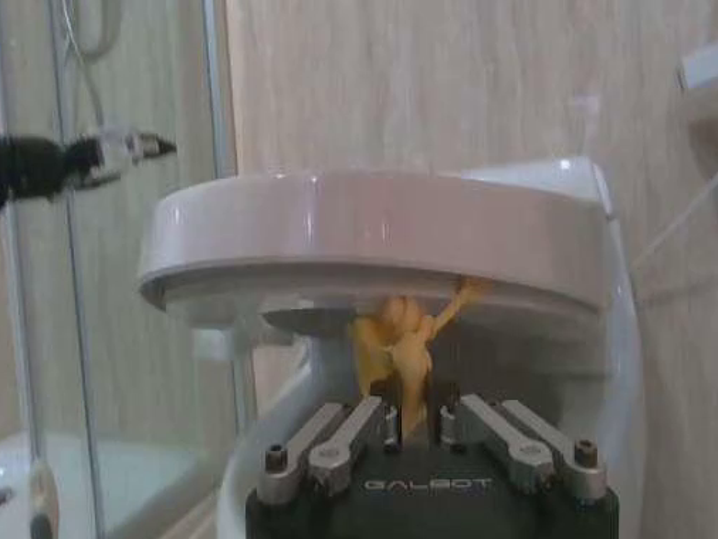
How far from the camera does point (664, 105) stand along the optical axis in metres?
0.747

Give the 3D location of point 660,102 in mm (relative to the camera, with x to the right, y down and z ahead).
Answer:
(524, -217, 749)

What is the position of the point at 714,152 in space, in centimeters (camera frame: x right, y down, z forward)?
(60.0, -14.8, 72.1)

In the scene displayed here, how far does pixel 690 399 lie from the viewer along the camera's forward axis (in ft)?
2.411

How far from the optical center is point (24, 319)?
0.711 metres

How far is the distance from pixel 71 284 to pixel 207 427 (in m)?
0.370

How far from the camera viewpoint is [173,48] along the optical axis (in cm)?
98.5

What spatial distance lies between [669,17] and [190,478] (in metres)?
1.103

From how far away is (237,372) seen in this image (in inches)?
42.63

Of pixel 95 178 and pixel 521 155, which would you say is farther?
pixel 521 155

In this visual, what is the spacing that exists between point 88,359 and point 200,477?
0.303 m

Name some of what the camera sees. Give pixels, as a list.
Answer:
- lid [365,226]

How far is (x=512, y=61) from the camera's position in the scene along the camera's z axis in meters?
0.845

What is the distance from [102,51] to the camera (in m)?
0.834

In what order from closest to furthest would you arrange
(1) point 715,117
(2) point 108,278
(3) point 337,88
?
(1) point 715,117 < (2) point 108,278 < (3) point 337,88

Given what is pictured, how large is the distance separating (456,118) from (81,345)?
2.392 feet

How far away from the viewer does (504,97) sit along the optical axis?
856 mm

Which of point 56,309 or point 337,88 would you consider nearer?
point 56,309
